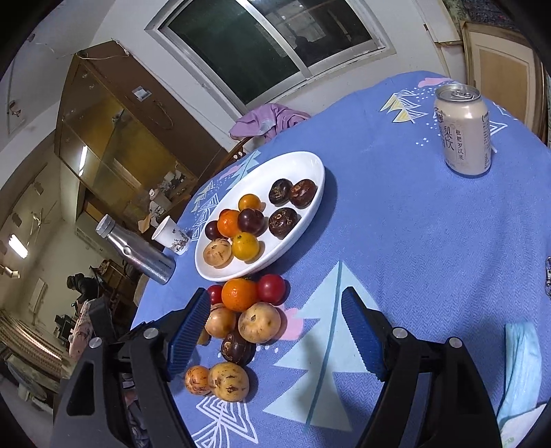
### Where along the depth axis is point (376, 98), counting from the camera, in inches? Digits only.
14.4

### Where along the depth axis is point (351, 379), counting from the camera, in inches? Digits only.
5.2

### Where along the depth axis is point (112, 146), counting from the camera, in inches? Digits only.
43.2

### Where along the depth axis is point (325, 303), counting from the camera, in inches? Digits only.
7.6

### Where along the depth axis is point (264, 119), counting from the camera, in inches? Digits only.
39.4

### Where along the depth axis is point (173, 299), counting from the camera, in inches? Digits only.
15.3

